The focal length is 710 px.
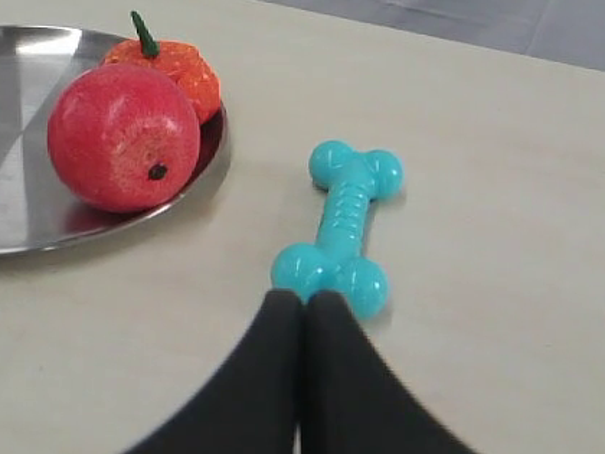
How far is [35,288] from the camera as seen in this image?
1.167 feet

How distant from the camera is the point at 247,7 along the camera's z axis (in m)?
0.65

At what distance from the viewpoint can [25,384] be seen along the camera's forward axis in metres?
0.31

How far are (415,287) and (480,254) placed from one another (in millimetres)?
53

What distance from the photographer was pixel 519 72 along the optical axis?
61.4 cm

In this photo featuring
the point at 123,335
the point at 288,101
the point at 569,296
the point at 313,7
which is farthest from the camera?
the point at 313,7

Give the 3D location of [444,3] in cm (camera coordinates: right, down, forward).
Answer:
(21.2, -33.3, 104.2)

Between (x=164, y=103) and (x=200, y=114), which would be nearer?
(x=164, y=103)

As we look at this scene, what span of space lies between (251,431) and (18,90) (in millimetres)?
467

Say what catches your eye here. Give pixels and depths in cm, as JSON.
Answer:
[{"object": "bone", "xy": [339, 228], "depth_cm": 38.3}]

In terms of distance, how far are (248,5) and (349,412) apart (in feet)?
2.05

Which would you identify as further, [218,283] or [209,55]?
[209,55]

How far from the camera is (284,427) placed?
0.08 meters

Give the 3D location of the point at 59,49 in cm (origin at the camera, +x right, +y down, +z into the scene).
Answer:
(-18.4, -13.4, 52.7)

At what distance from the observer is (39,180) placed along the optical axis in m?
0.41

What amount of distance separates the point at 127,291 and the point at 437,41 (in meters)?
0.41

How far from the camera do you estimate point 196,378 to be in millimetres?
328

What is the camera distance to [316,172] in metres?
0.44
